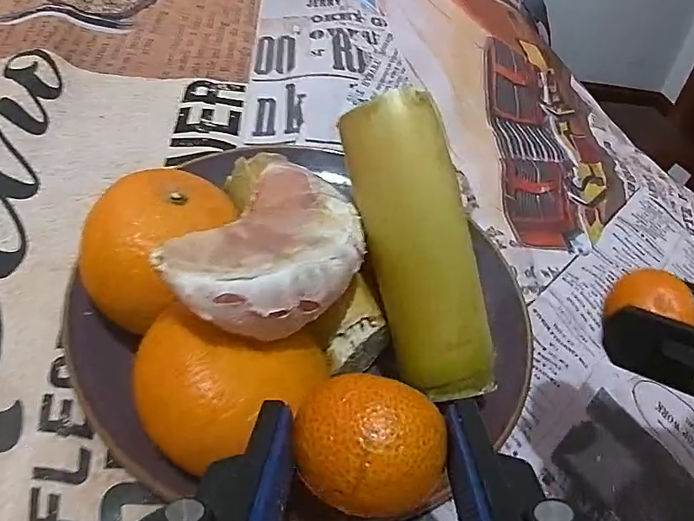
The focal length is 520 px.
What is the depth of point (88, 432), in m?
0.16
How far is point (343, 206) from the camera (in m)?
0.18
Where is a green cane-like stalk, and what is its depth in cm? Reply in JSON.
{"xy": [423, 238], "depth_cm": 17.1}
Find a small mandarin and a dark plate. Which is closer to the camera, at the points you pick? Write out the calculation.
Small mandarin: at (372, 444), depth ≈ 10.2 cm
Dark plate: at (504, 283), depth ≈ 23.4 cm
Comparison: 10.2 < 23.4
Answer: small mandarin
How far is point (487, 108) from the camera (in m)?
0.36
